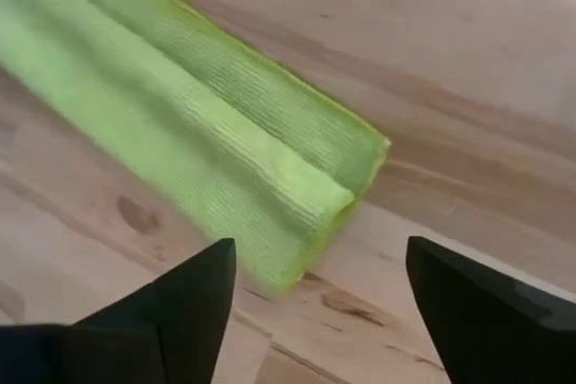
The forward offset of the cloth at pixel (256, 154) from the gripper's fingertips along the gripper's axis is 2.2 inches.
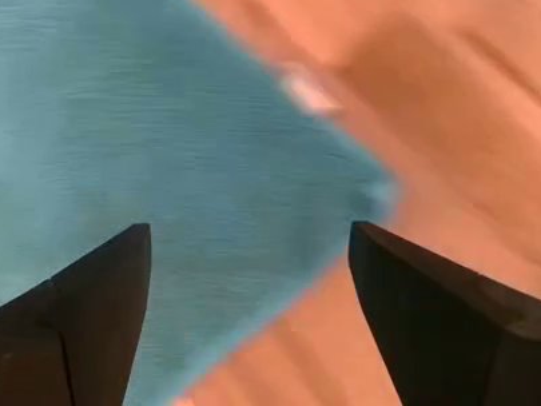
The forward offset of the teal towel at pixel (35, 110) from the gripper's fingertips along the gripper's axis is 4.7 inches.
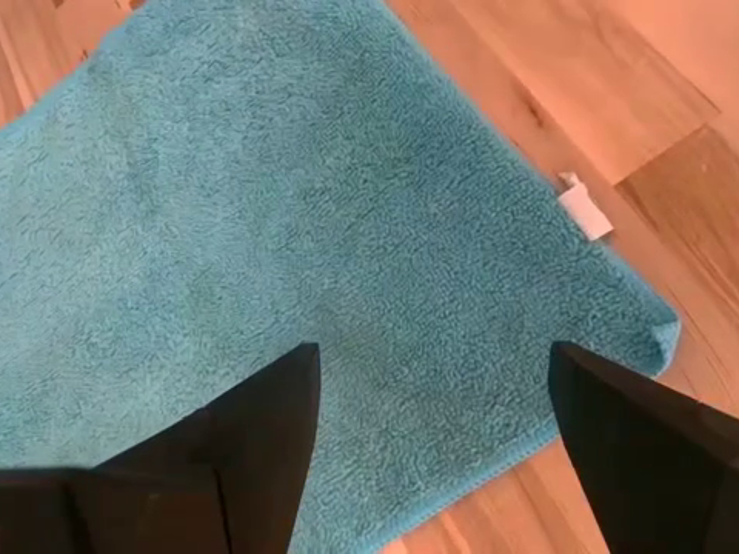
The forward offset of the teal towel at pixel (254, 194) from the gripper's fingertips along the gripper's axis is 5.0 inches.
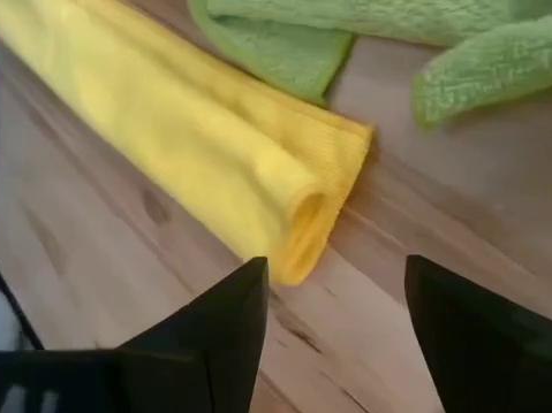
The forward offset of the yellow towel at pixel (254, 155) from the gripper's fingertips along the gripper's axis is 2.8 inches.
